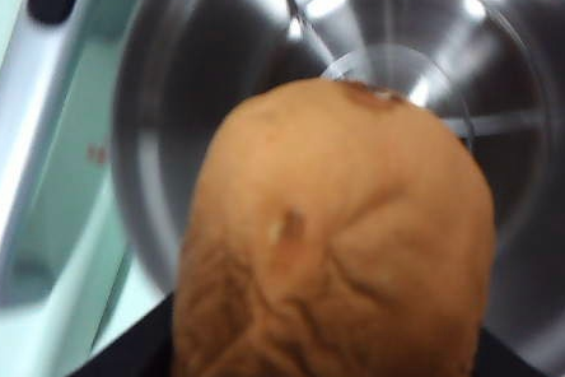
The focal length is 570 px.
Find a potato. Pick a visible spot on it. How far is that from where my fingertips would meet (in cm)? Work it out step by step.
Where the fingertips would meet: pixel (301, 298), depth ~ 12.3 cm
Potato: pixel (339, 248), depth ~ 7.3 cm
Ahead = object depth - fingertip depth = 7.3 - 12.3 = -5.0 cm
Right of the fingertips ~ 0.4 cm
Down from the fingertips ~ -1.8 cm
Distance = sqrt(ahead**2 + right**2 + down**2) = sqrt((-5.0)**2 + 0.4**2 + (-1.8)**2) = 5.3 cm
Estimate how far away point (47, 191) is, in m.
0.213
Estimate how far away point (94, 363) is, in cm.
8.8
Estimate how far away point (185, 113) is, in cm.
17.1
